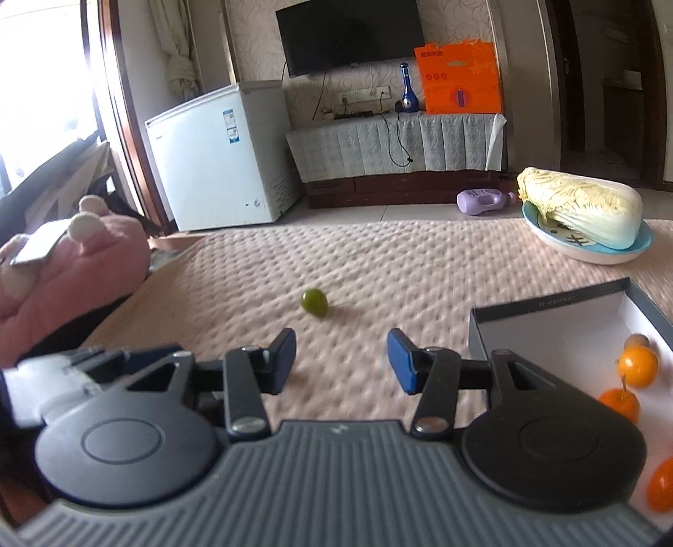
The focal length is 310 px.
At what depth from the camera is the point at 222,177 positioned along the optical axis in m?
1.739

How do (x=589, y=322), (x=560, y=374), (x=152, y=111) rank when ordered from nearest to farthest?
(x=560, y=374)
(x=589, y=322)
(x=152, y=111)

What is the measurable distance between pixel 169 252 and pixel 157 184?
1.839 m

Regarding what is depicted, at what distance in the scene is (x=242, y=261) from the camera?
459 millimetres

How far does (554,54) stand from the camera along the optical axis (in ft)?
4.185

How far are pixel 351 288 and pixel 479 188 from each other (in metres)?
1.482

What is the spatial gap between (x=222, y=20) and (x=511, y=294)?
2572mm

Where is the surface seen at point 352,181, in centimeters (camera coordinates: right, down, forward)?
(6.2, -44.7, 178.0)

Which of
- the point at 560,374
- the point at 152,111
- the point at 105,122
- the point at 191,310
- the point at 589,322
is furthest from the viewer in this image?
the point at 152,111

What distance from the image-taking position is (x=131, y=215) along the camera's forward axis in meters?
1.172

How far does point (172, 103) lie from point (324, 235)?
234.1 centimetres

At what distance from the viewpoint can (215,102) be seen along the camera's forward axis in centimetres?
148.6

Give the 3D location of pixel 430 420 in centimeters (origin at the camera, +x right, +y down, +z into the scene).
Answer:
(1.9, 3.4, 5.8)

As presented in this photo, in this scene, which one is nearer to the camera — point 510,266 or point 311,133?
point 510,266

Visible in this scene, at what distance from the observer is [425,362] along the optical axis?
0.093 metres

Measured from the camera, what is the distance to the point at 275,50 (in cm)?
183.5

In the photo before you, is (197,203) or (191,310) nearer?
(191,310)

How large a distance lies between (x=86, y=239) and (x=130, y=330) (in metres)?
0.149

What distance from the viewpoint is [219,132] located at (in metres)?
1.583

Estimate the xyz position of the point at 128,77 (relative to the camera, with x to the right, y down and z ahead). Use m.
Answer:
(-1.530, -1.303, 1.563)

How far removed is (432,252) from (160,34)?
2.671 meters

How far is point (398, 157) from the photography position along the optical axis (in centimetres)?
160.9

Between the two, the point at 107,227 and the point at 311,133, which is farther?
the point at 311,133
